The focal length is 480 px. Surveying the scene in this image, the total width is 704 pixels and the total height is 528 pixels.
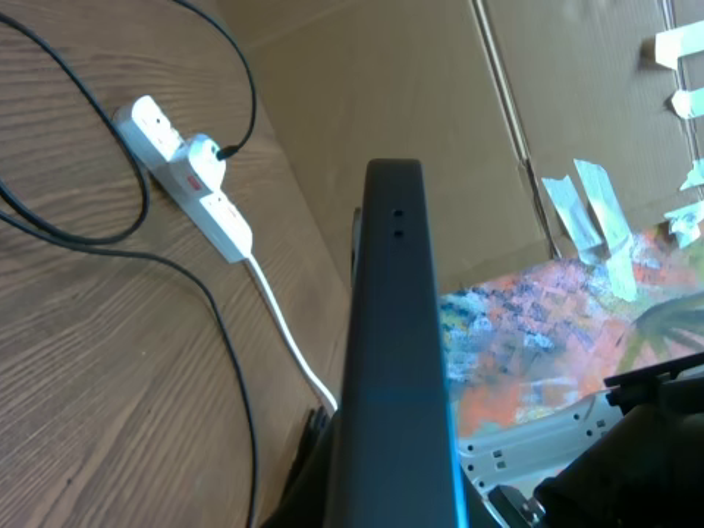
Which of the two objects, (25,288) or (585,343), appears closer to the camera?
(25,288)

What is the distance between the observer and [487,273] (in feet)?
3.270

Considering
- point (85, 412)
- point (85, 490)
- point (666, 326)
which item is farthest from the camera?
point (666, 326)

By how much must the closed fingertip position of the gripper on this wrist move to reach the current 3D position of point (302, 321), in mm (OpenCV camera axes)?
(-81, 56, 651)

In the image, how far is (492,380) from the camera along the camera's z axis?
1.091m

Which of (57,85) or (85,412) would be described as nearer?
(85,412)

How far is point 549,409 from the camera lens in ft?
3.609

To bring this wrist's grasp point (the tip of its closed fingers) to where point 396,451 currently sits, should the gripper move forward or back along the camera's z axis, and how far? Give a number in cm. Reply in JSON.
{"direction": "back", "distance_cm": 3.1}

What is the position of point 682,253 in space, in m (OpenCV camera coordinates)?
(0.695, -0.023, 0.940)

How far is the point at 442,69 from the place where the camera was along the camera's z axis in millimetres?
872

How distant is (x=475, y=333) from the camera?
3.454 feet

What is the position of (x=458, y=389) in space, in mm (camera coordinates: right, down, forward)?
(253, 296, 1109)

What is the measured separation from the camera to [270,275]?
69.3cm

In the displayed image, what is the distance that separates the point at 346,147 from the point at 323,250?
0.211m

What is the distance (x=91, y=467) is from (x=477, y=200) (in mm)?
795

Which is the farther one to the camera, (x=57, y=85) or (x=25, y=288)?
(x=57, y=85)

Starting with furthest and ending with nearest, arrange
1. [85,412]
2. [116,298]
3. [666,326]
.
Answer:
[666,326], [116,298], [85,412]

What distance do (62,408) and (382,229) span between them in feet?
1.016

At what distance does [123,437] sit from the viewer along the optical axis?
359 mm

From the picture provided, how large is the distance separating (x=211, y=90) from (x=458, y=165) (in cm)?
46.6

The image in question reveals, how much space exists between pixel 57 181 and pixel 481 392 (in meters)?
0.969

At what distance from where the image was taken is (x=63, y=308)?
0.350m

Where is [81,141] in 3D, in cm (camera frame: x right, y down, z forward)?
(-23.1, -10.5, 42.6)

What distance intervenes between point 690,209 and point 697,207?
0.60 inches

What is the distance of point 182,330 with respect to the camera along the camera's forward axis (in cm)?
46.5

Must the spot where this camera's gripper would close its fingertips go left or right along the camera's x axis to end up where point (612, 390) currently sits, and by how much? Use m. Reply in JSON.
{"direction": "right", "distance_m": 0.253}

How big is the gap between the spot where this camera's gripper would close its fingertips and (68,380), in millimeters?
312
